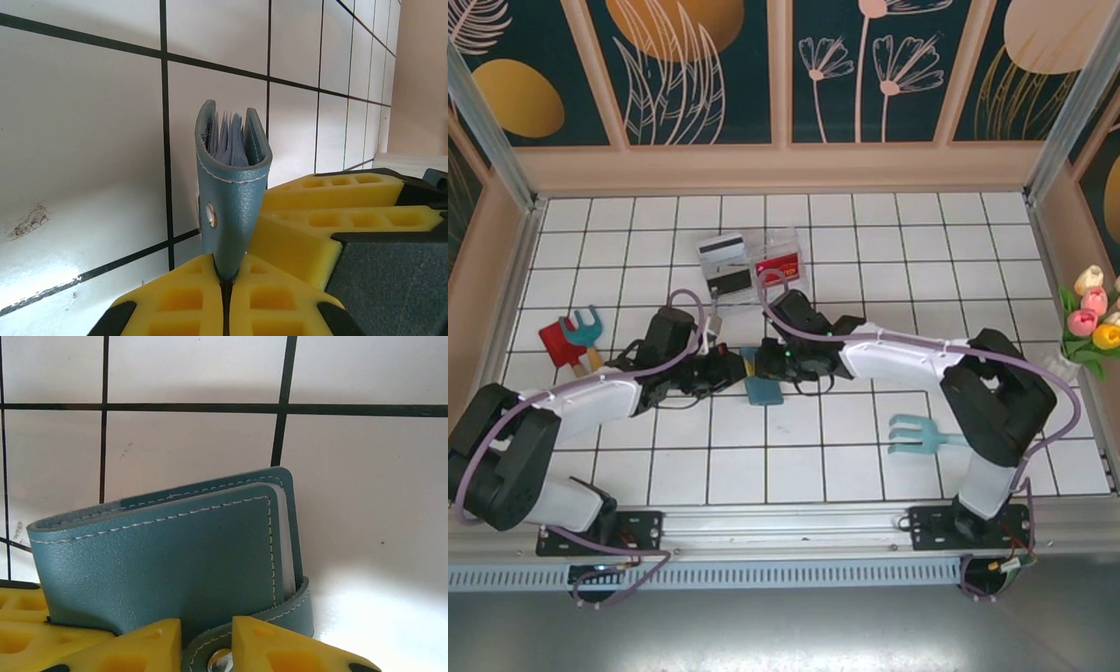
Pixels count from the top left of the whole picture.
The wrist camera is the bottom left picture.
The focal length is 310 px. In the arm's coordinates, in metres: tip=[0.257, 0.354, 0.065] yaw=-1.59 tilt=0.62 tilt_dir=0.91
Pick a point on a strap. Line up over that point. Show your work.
Strap: pixel (220, 660)
Where the gripper would land: (206, 633)
Gap right in the image ≈ 0.005 m
Gap up in the image ≈ -0.007 m
Image right, in the arm's axes = (cos(yaw), sin(yaw)) = (cos(-1.59), sin(-1.59)) = (-0.019, -1.000)
Image up, in the arm's axes = (-sin(yaw), cos(yaw)) = (1.000, -0.019)
Move = gap right × image right + gap up × image up = 0.005 × (-0.019, -1.000) + (-0.007) × (1.000, -0.019) = (-0.007, -0.005) m
Target = tip + move = (0.257, 0.354) + (-0.007, -0.005) = (0.250, 0.349) m
Length of the move = √((-0.007)² + (-0.005)²) = 0.009 m
Lined up already (within 0.02 m)? 0.009 < 0.02, so yes
